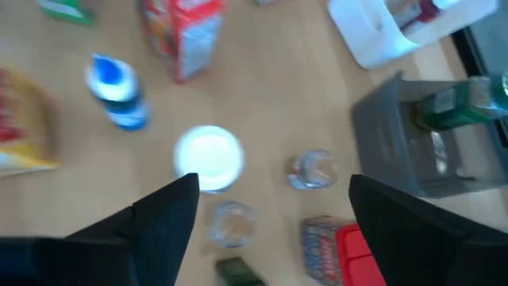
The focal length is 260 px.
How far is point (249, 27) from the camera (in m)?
0.33
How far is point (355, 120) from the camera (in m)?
0.34
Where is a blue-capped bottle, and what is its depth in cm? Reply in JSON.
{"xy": [112, 78], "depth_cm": 17.6}
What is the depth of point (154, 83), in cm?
28.3
